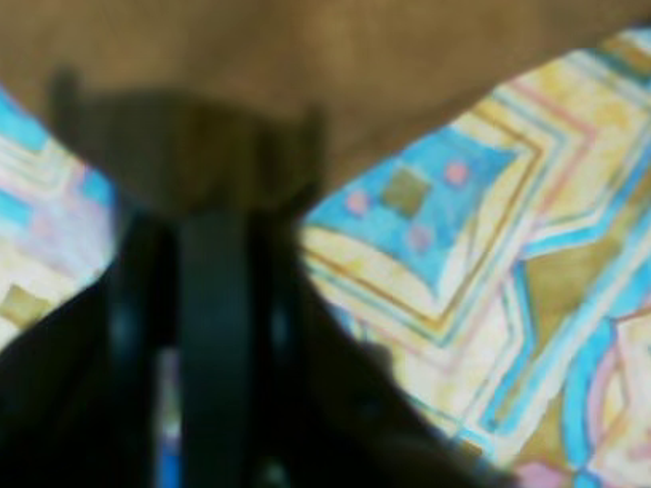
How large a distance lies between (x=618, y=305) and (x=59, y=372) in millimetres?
122

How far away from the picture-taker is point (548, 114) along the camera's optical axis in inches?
6.56

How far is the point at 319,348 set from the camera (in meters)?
0.09

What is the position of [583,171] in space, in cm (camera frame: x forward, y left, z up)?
(17.0, -4.6, 1.3)

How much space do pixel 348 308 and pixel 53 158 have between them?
64 millimetres

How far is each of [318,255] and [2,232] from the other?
6.1cm

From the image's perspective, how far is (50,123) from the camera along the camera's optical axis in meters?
0.15

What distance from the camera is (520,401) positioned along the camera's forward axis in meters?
0.18

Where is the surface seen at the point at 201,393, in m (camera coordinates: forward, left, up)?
(0.087, 0.013, -0.015)

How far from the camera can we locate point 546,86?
166 millimetres

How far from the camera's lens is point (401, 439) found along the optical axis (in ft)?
0.27

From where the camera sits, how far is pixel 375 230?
0.17 metres

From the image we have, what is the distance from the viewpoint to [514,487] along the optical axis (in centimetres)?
18.2

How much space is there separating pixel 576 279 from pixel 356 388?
0.10 metres

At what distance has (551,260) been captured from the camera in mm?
173

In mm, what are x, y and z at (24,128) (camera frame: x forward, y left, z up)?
(157, 56, 21)
